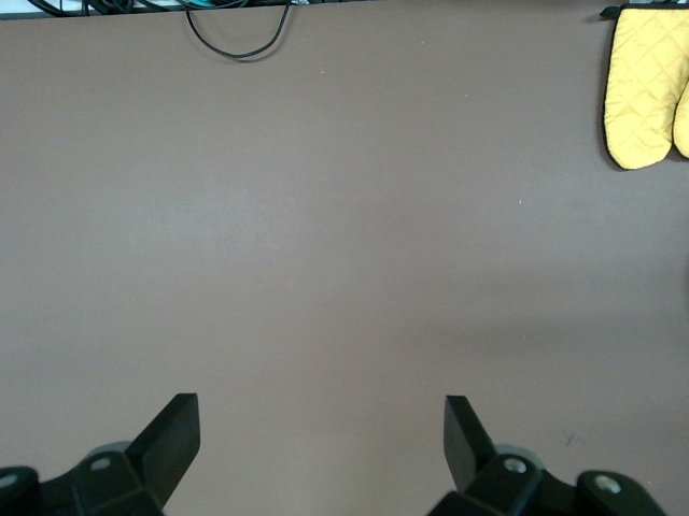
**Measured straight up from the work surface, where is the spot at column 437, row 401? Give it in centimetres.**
0.0

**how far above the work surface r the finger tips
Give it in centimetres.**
47.7

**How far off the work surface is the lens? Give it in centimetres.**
63.8

